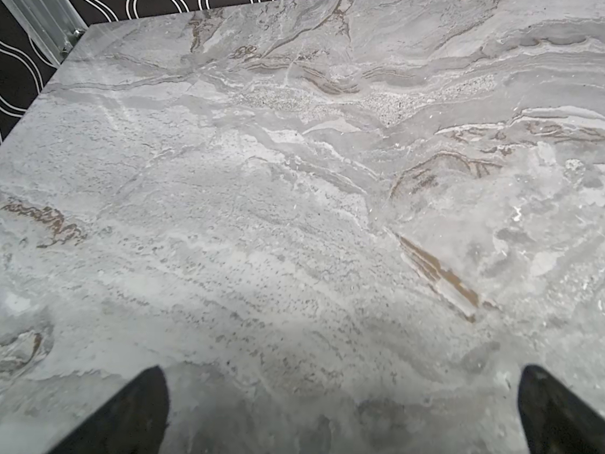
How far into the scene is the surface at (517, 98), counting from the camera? 8.7 in
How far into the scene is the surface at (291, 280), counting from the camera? 7.3 in
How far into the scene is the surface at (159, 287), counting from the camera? 7.8 in
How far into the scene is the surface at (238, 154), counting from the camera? 9.6 in
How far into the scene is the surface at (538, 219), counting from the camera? 6.8 in
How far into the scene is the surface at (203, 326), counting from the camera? 7.2 in
